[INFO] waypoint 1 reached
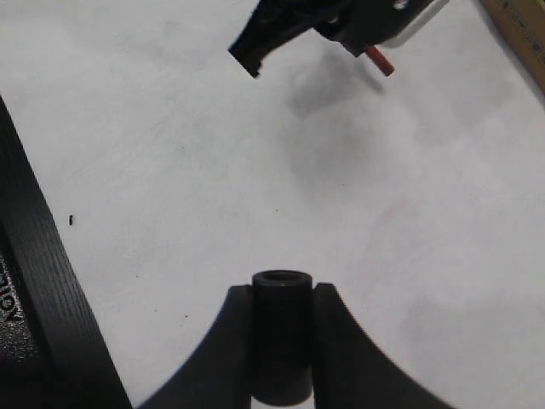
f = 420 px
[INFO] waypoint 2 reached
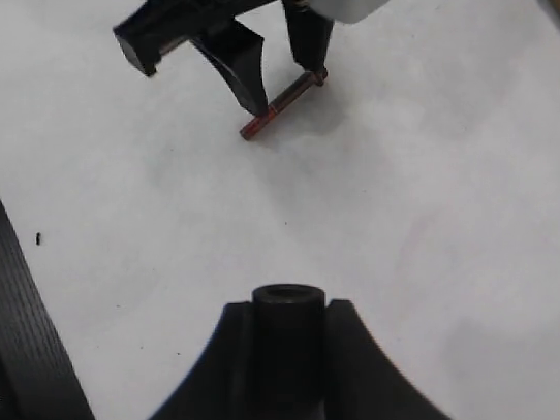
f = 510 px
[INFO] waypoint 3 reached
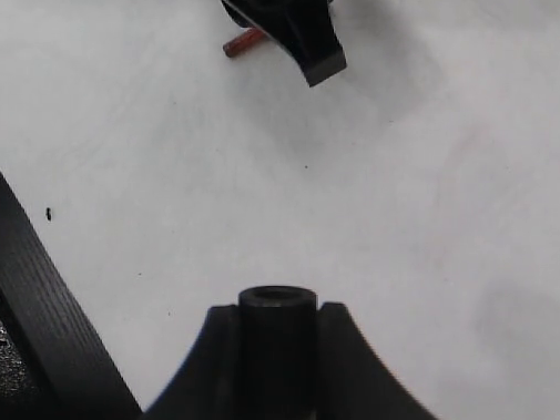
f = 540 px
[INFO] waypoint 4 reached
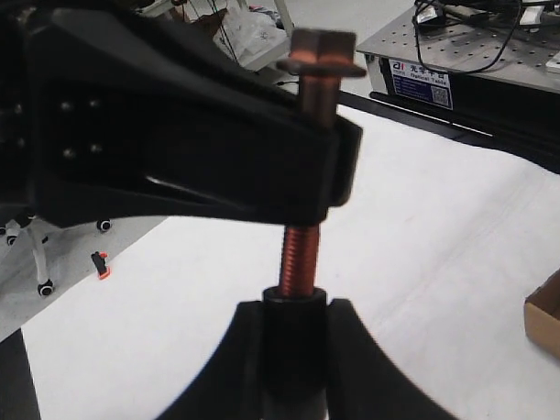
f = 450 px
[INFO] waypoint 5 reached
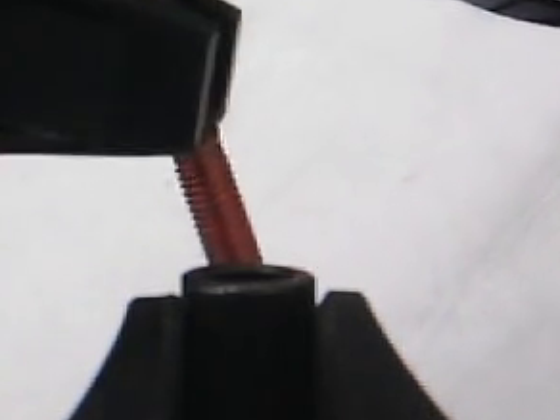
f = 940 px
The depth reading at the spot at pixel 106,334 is 0.529 meters.
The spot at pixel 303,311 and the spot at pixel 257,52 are 0.549 meters apart.
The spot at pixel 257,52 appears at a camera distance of 0.647 meters.
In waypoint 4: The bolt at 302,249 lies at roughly 0.104 meters from the camera.
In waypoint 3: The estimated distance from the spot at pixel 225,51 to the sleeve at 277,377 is 0.258 meters.
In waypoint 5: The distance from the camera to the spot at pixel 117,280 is 0.552 meters.
